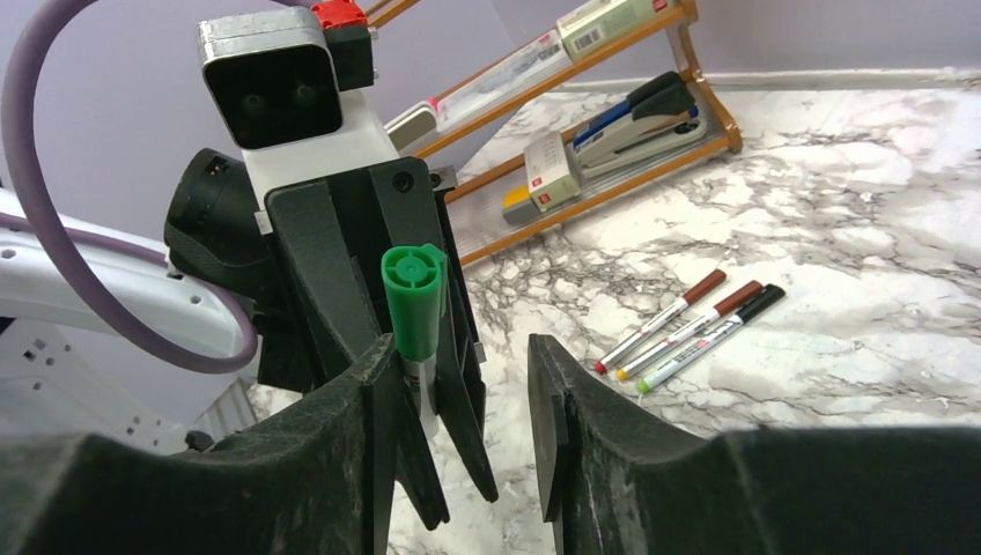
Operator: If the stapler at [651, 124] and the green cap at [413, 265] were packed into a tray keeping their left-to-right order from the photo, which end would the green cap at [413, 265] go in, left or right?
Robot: Left
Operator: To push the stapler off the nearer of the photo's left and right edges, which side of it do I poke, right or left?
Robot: Left
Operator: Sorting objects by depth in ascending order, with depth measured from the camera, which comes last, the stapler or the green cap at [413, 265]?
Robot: The stapler
